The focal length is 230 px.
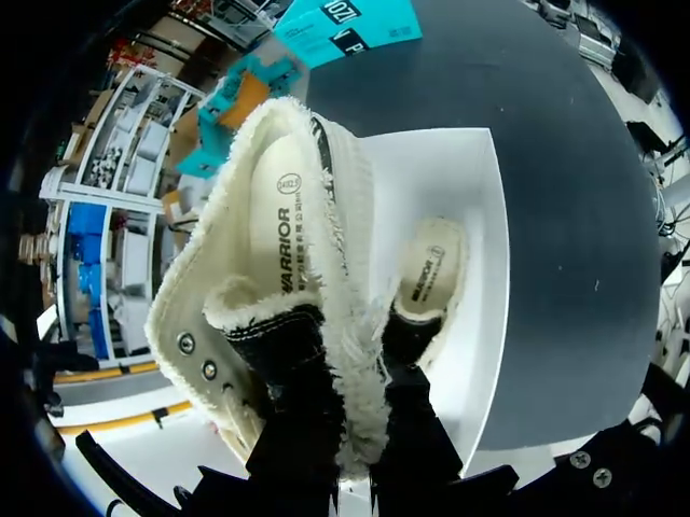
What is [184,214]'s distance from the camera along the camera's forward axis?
129.3cm

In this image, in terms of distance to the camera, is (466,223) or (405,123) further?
(405,123)

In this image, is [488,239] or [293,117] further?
[488,239]

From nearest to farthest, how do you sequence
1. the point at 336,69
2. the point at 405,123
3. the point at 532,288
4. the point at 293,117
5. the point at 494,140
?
the point at 293,117
the point at 532,288
the point at 494,140
the point at 405,123
the point at 336,69

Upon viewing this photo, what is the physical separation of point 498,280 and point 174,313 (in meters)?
0.304

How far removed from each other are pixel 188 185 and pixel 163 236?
0.513 metres

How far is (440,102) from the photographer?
10.88 inches

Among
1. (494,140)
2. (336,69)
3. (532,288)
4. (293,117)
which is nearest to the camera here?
(293,117)

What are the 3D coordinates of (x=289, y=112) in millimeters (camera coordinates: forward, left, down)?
(85, 28, -70)

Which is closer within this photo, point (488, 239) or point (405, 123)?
point (488, 239)

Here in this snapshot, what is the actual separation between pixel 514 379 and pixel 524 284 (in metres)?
0.129

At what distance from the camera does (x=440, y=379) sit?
10.28 inches

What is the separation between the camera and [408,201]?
0.292 meters

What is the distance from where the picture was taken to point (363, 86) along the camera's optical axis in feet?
1.105

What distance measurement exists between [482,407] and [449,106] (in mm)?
451

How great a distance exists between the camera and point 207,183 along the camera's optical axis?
1.385m

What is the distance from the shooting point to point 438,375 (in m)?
0.263

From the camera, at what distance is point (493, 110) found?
23.9cm

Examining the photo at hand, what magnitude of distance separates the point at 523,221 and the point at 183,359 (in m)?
0.342

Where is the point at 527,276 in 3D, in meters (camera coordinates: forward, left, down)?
(0.223, -0.222, 0.015)

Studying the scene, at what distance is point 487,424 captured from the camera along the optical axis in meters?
0.223

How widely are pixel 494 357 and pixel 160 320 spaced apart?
32.3 centimetres

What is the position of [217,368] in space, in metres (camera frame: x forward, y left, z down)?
(0.076, 0.056, 0.044)
